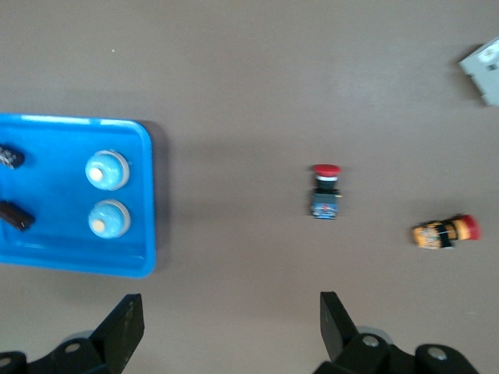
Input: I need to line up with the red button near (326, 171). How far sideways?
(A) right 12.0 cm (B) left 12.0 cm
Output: (A)
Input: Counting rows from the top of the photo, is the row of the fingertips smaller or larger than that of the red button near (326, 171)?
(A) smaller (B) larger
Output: (B)
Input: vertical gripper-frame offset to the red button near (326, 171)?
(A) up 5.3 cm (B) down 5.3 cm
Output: (A)
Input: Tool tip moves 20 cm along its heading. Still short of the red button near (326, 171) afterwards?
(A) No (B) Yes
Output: (B)
